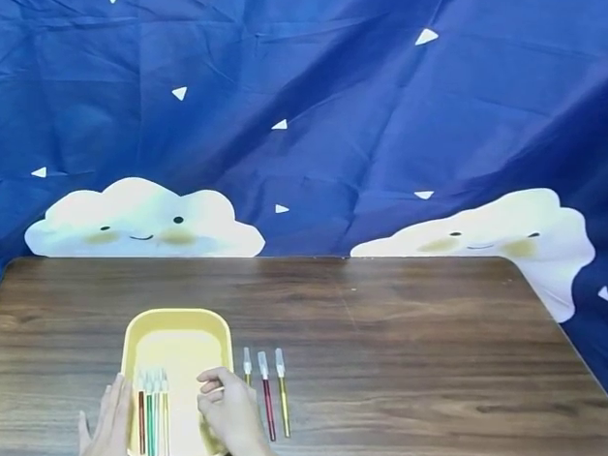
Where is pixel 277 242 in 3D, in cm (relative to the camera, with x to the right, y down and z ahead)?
(-5.2, 3.3, 93.4)

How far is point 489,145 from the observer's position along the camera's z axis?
0.715m

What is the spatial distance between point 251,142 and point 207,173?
10.1 cm

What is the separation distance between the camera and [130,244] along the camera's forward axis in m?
0.879

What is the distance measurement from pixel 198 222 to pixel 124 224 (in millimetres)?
141

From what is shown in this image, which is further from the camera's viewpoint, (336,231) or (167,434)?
(336,231)

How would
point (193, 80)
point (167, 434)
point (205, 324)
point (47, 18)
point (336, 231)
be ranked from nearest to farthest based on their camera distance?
point (47, 18), point (193, 80), point (167, 434), point (205, 324), point (336, 231)

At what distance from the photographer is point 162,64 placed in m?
0.591

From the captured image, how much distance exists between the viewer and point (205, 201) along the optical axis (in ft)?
2.642

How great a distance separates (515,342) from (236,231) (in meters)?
0.515

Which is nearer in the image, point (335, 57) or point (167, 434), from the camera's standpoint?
point (335, 57)

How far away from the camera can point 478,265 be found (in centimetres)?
102.8

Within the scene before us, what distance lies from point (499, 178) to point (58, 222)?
2.401ft

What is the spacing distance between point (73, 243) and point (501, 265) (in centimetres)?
84.0

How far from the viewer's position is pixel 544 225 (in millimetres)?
950

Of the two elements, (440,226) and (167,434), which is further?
(440,226)

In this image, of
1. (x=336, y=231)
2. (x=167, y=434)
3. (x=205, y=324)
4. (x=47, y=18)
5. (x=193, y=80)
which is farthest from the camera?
(x=336, y=231)

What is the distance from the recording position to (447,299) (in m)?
0.957

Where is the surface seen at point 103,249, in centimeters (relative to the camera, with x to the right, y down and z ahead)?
(-39.5, 5.1, 86.9)

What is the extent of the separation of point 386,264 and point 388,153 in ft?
1.129

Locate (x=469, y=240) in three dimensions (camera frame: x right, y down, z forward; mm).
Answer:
(296, 24, 974)

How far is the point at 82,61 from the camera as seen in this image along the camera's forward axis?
564 mm

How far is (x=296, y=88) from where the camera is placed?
63.2cm
